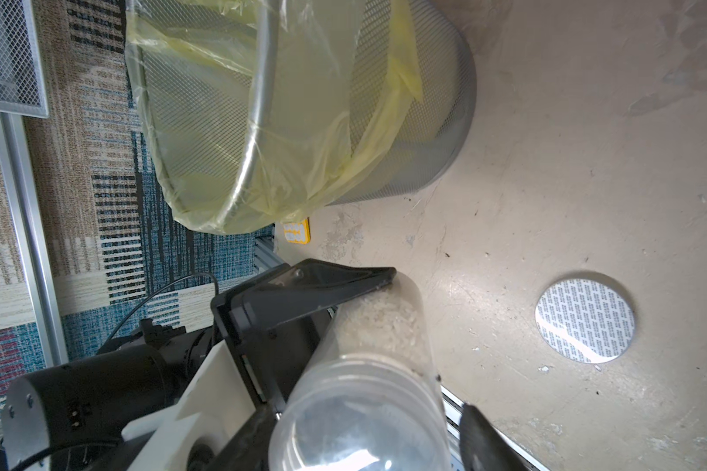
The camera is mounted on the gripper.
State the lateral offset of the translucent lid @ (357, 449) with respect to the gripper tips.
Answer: left 0.004 metres
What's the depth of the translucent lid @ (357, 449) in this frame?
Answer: approximately 0.087 metres
